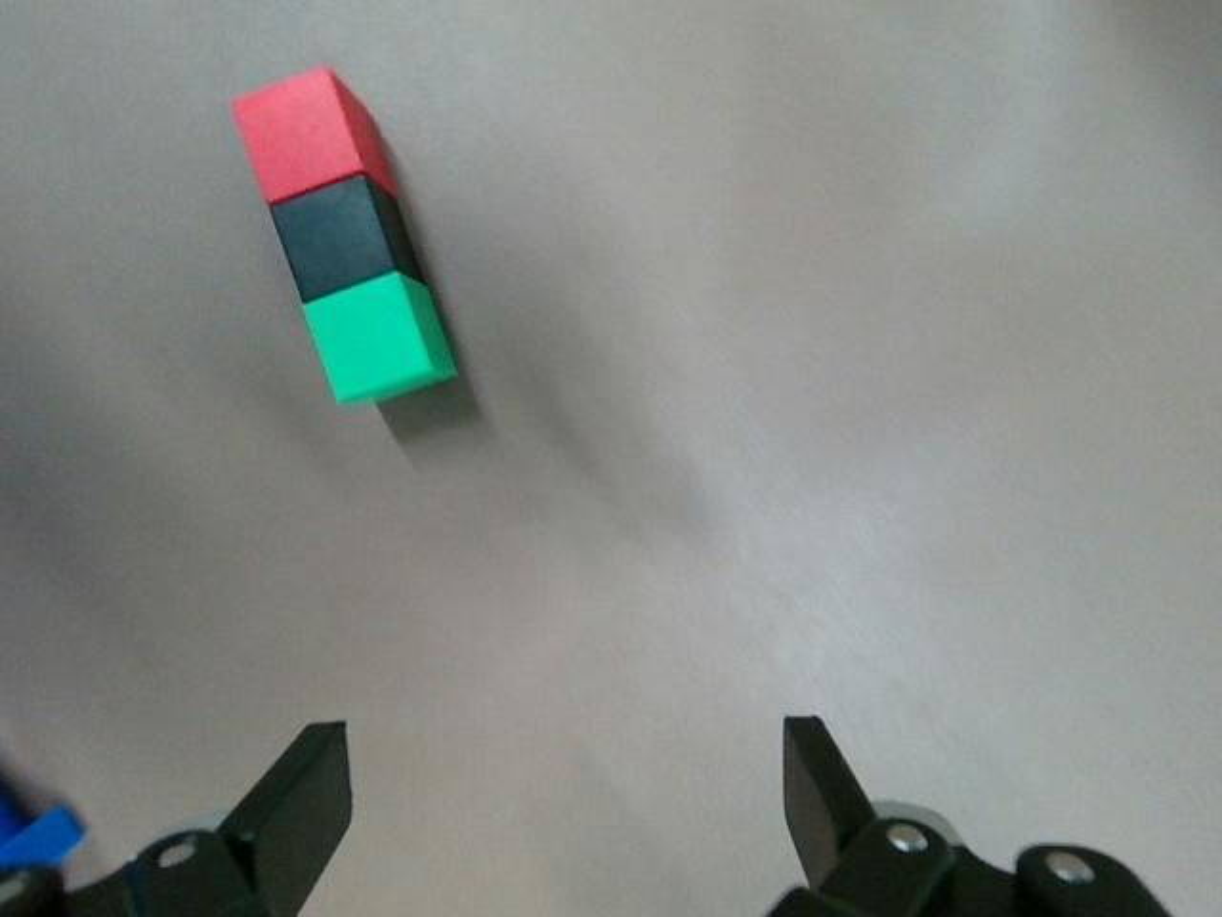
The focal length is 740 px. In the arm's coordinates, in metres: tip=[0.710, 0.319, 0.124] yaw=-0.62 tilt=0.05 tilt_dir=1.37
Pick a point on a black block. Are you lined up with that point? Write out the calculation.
Black block: at (340, 230)
Going straight down, the gripper lands at: (591, 593)
Offset right in the picture: about -0.077 m
Offset up in the picture: about 0.130 m
Picture right, in the arm's axes = (cos(yaw), sin(yaw)) = (cos(-0.62), sin(-0.62)) = (0.814, -0.581)
Picture up, in the arm's axes = (-sin(yaw), cos(yaw)) = (0.581, 0.814)
Move = offset right * picture right + offset up * picture up = -0.077 * (0.814, -0.581) + 0.130 * (0.581, 0.814) = (0.013, 0.151) m
New position = tip + move = (0.710, 0.319) + (0.013, 0.151) = (0.723, 0.470) m
Length of the move = sqrt(0.013^2 + 0.151^2) = 0.152 m
Lined up (within 0.02 m)? 0.152 >= 0.02, so no
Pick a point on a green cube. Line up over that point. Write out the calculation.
Green cube: at (379, 335)
Going straight down, the gripper lands at: (591, 593)
Offset right in the picture: about -0.066 m
Offset up in the picture: about 0.097 m
Picture right, in the arm's axes = (cos(yaw), sin(yaw)) = (cos(-0.62), sin(-0.62)) = (0.814, -0.581)
Picture up, in the arm's axes = (-sin(yaw), cos(yaw)) = (0.581, 0.814)
Move = offset right * picture right + offset up * picture up = -0.066 * (0.814, -0.581) + 0.097 * (0.581, 0.814) = (0.003, 0.117) m
New position = tip + move = (0.710, 0.319) + (0.003, 0.117) = (0.713, 0.436) m
Length of the move = sqrt(0.003^2 + 0.117^2) = 0.117 m
Lined up before moving (within 0.02 m)? 0.117 >= 0.02, so no
